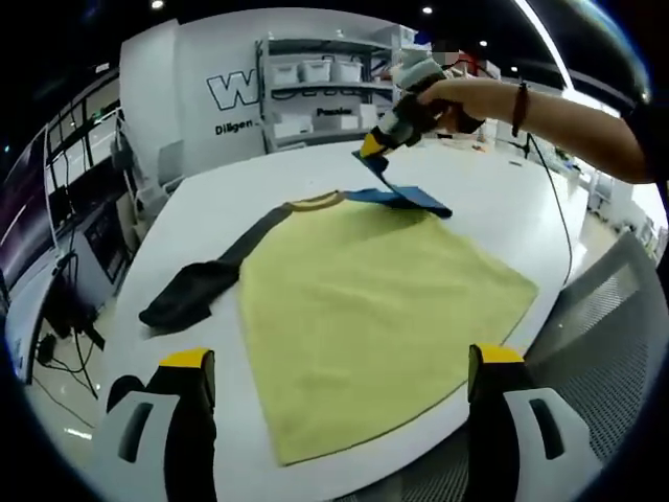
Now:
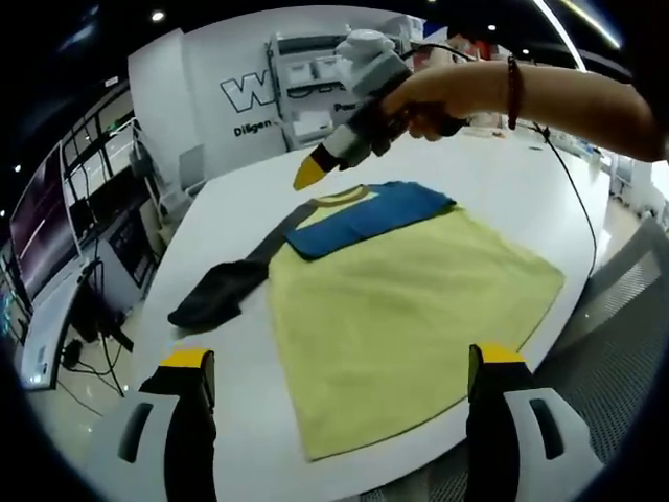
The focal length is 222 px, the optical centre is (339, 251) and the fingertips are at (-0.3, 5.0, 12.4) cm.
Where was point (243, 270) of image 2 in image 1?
[215, 271]
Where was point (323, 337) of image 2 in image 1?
[293, 340]
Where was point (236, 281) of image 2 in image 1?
[207, 282]
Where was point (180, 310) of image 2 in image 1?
[151, 308]
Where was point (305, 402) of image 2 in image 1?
[275, 405]
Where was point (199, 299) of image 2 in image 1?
[170, 299]
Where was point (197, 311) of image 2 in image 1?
[167, 310]
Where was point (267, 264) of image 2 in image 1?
[238, 265]
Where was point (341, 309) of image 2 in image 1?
[312, 313]
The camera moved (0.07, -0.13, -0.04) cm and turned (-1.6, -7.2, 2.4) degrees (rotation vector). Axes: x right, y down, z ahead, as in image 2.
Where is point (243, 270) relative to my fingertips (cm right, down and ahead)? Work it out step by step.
In image 1: (215, 271)
Lens distortion: too large to triangulate
Estimated depth ≈ 29.0 cm
Right of the camera ≈ -13.5 cm
Down from the camera ≈ 2.8 cm
From the fingertips = (right, down, depth) − fingertips = (-13.5, 2.8, 29.0) − (-0.3, 5.0, 12.4) = (-13.2, -2.2, 16.6) cm
Between the fingers? no
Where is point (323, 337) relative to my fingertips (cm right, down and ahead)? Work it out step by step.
In image 1: (293, 340)
Lens distortion: small
Without the rotation = (293, 340) rotated by (1.6, 7.2, -2.4) degrees = (325, 333)
Shift in y = 333 − 337 = -4 px, too small to triangulate
Estimated depth ≈ 21.2 cm
Right of the camera ≈ -1.6 cm
Down from the camera ≈ 8.7 cm
From the fingertips = (right, down, depth) − fingertips = (-1.6, 8.7, 21.2) − (-0.3, 5.0, 12.4) = (-1.3, 3.7, 8.8) cm
Between the fingers? no
